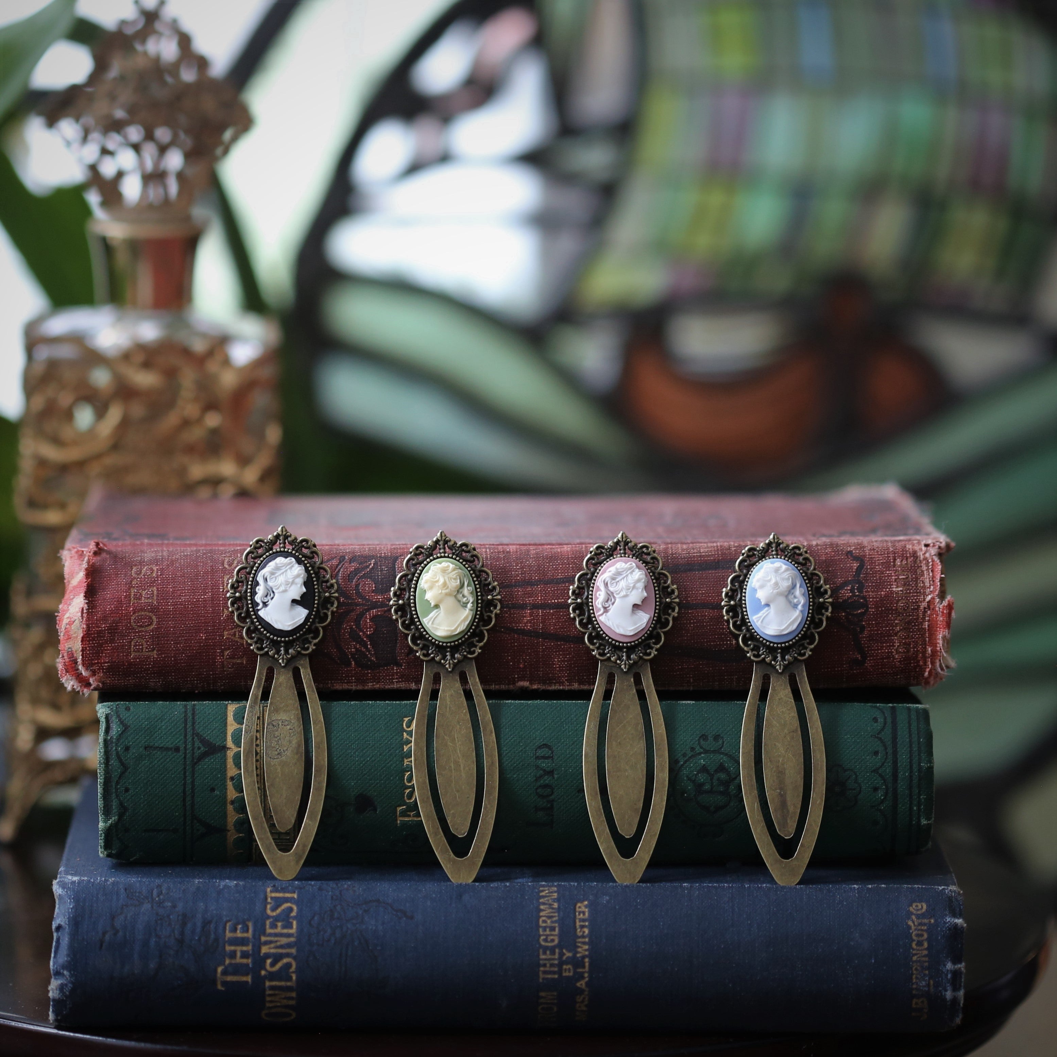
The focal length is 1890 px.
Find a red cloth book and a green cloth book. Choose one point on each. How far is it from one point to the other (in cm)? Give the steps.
Red cloth book: at (534, 568), depth ≈ 41.0 cm
Green cloth book: at (536, 785), depth ≈ 40.7 cm
Gap in the image plane ≈ 4.7 cm
Depth gap = 41.0 − 40.7 = 0.3 cm
Distance = √(gap in the image plane² + depth gap²) = √(4.7² + 0.3²) = 4.7 cm
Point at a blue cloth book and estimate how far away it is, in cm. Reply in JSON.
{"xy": [501, 949], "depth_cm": 39.9}
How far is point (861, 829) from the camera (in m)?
0.41
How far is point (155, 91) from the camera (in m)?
0.52
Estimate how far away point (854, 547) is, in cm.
41.4
